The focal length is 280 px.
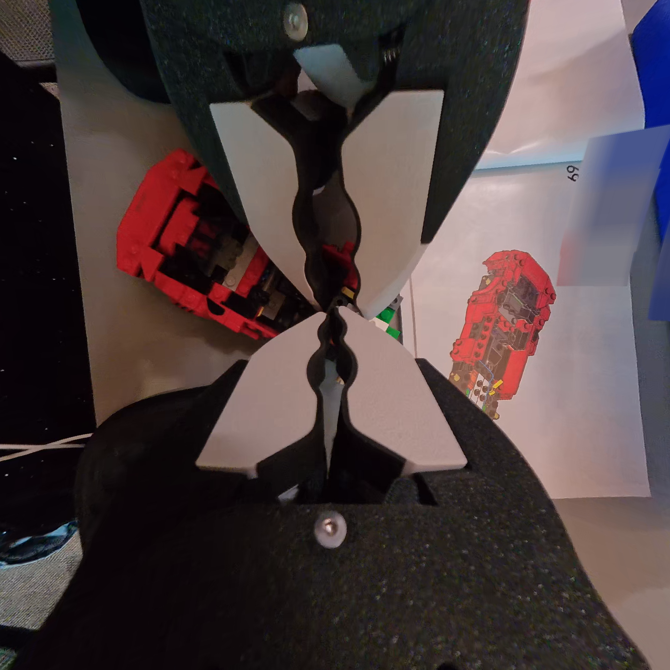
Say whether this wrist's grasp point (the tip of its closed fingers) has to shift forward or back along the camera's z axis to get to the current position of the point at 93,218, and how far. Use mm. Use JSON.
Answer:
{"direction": "forward", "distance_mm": 23}

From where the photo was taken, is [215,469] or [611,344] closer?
[215,469]

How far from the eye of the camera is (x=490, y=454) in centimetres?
6.6

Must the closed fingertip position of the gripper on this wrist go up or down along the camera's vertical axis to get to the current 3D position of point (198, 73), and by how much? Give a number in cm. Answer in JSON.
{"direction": "up", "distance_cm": 6.3}

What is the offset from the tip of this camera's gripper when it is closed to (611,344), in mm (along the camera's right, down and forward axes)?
(154, 15, 12)

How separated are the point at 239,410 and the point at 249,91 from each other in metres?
0.091

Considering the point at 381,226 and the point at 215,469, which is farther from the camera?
the point at 381,226

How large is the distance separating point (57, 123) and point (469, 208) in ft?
0.834

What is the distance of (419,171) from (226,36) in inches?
2.24

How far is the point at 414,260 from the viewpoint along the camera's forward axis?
0.333ft

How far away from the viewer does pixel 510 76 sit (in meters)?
0.060

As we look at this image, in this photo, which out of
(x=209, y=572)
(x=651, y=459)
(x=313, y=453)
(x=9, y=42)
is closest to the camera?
(x=209, y=572)

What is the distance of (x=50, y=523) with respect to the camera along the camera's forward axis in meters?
0.242

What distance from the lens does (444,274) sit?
0.159 meters

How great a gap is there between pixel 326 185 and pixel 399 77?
101 mm

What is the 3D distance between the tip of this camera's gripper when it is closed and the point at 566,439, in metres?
0.147

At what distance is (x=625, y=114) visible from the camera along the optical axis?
0.149 m

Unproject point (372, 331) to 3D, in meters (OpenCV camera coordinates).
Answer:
(0.014, -0.001, 0.110)

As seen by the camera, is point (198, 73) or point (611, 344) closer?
point (198, 73)

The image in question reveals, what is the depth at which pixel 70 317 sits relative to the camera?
172 millimetres

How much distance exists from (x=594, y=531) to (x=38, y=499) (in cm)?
35.2

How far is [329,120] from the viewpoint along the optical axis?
0.099 m

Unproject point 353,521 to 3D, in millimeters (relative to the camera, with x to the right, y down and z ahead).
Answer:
(3, 34, 51)

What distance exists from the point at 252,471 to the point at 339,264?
0.108m

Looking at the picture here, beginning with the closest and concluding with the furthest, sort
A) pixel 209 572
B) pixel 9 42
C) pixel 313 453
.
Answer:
pixel 209 572, pixel 313 453, pixel 9 42

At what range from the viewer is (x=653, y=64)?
5.74 inches

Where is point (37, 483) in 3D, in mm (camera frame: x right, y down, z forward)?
(-193, 96, 182)
